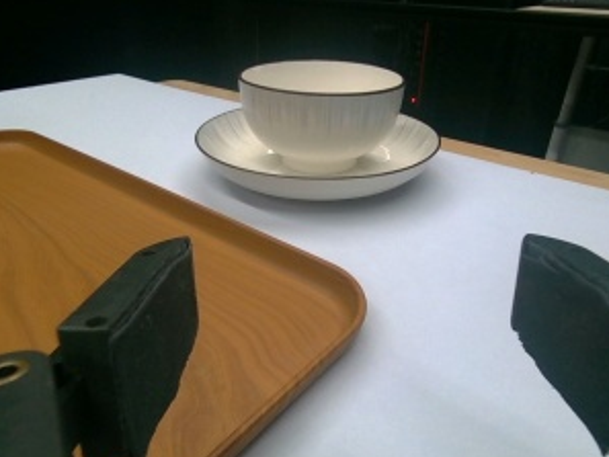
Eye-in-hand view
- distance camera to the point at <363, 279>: 225 millimeters
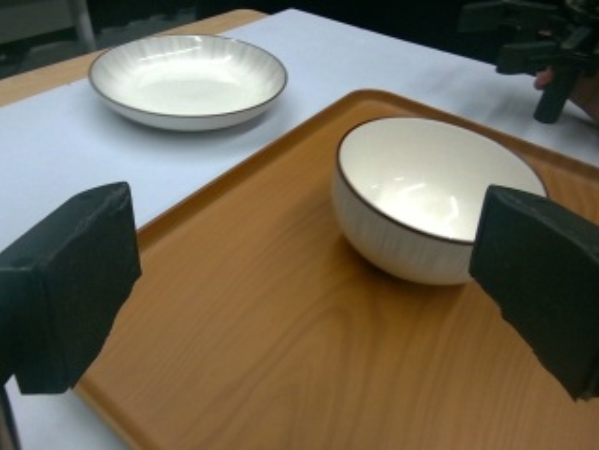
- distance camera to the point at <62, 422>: 168 millimeters
